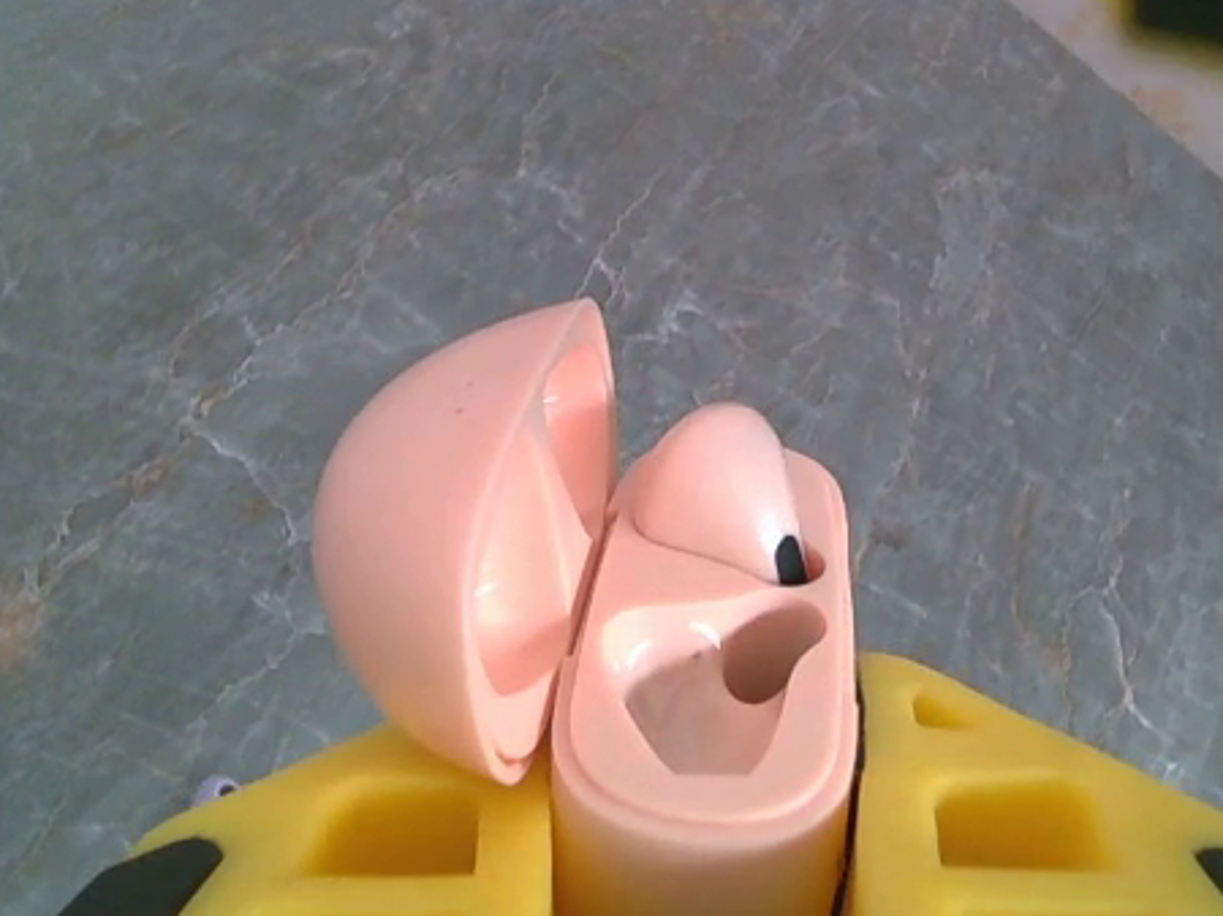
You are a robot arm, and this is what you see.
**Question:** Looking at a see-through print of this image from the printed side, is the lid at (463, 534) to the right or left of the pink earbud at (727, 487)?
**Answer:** left

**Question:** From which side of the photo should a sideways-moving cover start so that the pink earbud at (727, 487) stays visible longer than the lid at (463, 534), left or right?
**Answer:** left

